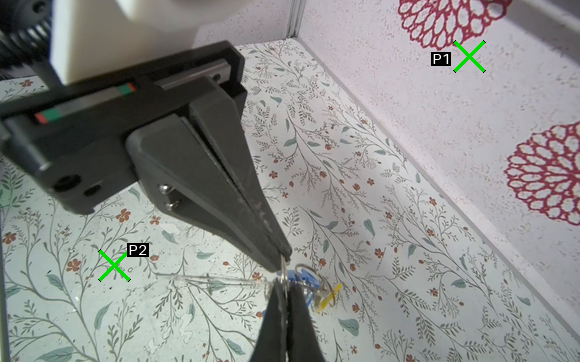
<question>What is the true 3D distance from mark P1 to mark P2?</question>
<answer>67.8 cm</answer>
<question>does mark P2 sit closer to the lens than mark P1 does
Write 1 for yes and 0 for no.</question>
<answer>1</answer>
